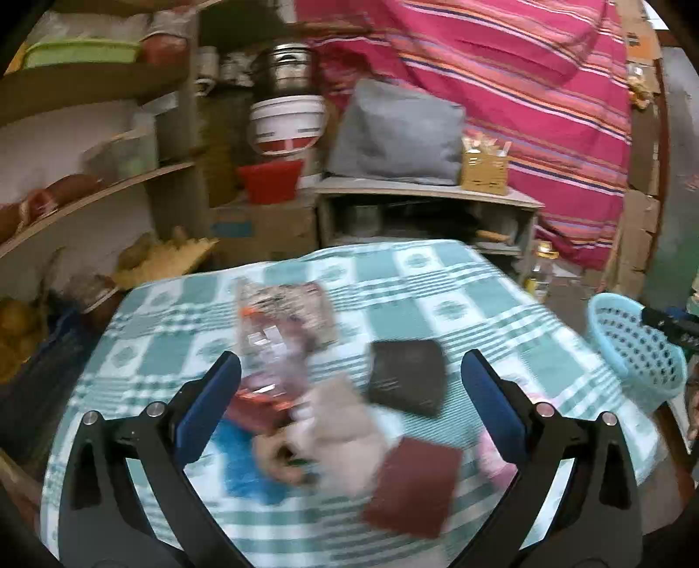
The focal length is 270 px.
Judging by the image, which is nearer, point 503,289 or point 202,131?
point 503,289

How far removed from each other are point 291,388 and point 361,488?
0.10 metres

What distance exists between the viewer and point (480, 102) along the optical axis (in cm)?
86.4

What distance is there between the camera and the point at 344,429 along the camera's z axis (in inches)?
6.79

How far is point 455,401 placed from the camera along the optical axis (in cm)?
23.0

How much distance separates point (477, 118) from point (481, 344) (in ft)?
3.41

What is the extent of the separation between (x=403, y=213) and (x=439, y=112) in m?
0.47

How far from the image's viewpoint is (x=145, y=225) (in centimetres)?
73.4

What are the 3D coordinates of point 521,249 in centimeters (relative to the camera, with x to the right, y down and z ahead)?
(62.7, -10.5, 83.7)

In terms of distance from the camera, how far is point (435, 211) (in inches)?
41.18

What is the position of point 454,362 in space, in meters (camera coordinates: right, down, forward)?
(0.118, 0.094, 0.276)

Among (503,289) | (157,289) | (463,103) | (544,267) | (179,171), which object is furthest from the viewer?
(544,267)

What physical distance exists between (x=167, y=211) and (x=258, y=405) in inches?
33.22

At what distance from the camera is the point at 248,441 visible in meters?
0.19

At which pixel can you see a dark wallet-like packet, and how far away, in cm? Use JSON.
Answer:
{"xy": [409, 382], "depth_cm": 21.2}

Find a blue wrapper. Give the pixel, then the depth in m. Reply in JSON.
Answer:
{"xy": [243, 459], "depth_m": 0.175}

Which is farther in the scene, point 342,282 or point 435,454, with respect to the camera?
point 342,282

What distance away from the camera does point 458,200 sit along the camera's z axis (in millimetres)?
1004

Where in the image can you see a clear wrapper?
(271,345)

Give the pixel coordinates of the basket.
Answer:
(634, 350)

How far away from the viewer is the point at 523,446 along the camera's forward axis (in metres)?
0.05

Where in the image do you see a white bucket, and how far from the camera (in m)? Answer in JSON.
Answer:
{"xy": [286, 127], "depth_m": 0.858}

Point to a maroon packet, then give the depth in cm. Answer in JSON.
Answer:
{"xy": [415, 485], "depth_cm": 15.2}
